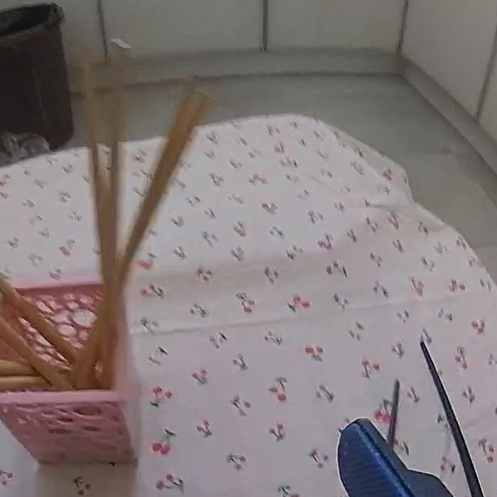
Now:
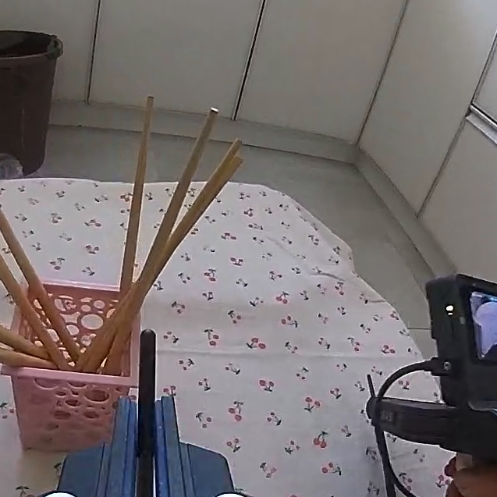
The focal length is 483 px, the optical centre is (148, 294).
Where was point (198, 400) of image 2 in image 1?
[234, 383]
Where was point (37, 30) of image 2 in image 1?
[35, 3]
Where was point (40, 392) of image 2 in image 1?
[27, 415]
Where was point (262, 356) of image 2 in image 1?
[307, 318]
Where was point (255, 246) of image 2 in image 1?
[289, 186]
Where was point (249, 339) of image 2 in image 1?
[290, 299]
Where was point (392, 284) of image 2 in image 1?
[459, 199]
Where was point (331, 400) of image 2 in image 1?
[393, 360]
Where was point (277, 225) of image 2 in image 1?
[313, 158]
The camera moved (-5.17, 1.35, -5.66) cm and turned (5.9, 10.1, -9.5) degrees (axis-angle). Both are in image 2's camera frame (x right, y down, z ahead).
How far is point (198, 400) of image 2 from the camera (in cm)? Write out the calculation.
In image 1: (234, 383)
Lens distortion: small
Without the rotation = (234, 383) rotated by (-5.9, -10.1, 9.5) degrees = (129, 440)
Parallax in x = 129 - 198 = -69 px
Pixels from centre = 129 - 148 = -19 px
Depth = (focal length * move right - pixels from centre * move ahead) / parallax = (483 * (-5.17) - (-19) * (-5.66)) / (-69) = (-2497.11 - 107.54) / (-69) = -2604.65 / (-69) = 37.7 cm
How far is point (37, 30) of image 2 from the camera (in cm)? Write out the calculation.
In image 1: (35, 3)
Lens distortion: too large to triangulate
Depth ≈ 103.7 cm
